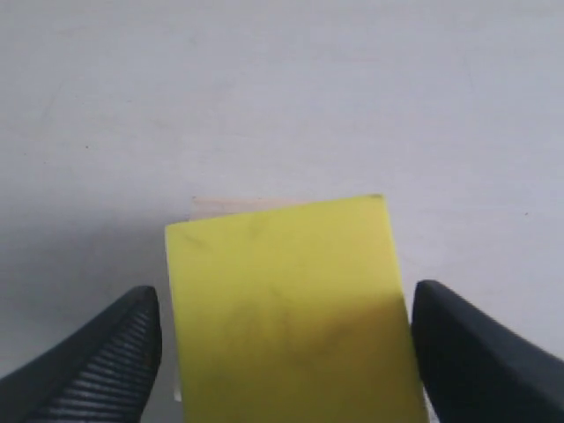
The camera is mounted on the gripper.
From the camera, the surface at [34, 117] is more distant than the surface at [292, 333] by 16.6 cm.
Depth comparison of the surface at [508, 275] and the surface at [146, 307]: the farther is the surface at [508, 275].
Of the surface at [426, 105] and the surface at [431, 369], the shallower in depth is the surface at [431, 369].
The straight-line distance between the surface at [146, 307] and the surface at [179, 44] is 21.7 cm.
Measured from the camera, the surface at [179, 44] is 27.9 cm away.
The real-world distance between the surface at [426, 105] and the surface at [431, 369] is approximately 19.4 cm.
